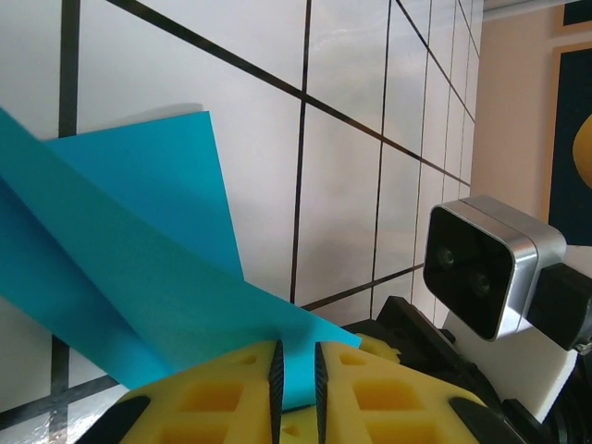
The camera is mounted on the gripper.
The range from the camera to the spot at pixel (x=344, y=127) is 20.2 cm.
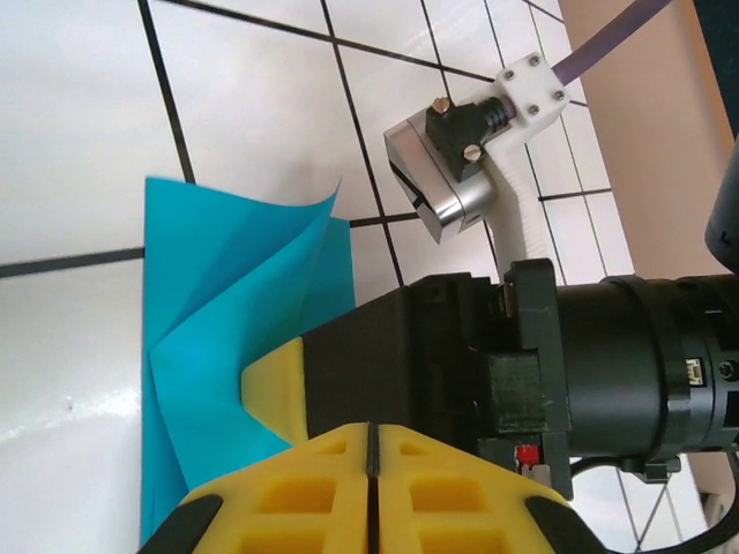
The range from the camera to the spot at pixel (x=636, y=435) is 12.9 cm.
